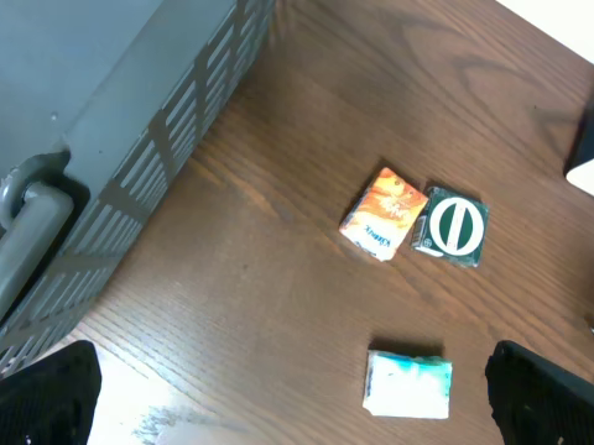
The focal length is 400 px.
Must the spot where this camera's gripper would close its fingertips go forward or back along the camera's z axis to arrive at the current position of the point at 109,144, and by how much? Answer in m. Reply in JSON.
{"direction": "forward", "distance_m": 0.076}

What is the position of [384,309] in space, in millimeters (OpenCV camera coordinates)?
(85, 85, 393)

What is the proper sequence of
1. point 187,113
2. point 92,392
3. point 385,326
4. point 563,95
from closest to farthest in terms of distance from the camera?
point 92,392 < point 187,113 < point 385,326 < point 563,95

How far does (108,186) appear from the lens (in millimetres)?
175

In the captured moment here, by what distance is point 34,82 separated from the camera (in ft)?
1.174

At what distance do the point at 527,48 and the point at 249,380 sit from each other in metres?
0.474

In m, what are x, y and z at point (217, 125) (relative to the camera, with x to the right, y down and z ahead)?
(-0.077, -0.094, 0.386)

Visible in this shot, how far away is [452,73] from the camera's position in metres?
0.442

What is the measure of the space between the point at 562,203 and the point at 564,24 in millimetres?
204

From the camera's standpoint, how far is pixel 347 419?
37.3 centimetres

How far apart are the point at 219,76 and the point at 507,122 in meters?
0.340

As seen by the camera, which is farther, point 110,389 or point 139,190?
point 110,389

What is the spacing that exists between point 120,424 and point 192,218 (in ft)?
0.617

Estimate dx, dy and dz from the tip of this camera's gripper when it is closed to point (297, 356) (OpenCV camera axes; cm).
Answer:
(0.3, 9.1, 27.7)

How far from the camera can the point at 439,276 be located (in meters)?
0.408

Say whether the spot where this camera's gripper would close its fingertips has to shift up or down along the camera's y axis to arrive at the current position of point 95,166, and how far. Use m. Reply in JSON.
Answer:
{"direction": "up", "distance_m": 0.058}

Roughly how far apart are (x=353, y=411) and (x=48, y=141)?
0.372 meters

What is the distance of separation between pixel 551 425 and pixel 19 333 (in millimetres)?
210

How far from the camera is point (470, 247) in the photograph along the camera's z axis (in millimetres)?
390

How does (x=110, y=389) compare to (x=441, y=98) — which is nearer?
(x=110, y=389)

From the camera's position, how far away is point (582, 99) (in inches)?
18.46

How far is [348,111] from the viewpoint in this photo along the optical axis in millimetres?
414

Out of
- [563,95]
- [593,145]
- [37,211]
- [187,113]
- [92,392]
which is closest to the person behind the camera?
[92,392]

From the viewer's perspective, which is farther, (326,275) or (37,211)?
(326,275)

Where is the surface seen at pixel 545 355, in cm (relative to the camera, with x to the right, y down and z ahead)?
(25.8, 13.8, 41.8)

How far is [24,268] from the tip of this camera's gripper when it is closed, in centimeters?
11.2

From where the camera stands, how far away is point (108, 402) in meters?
0.338
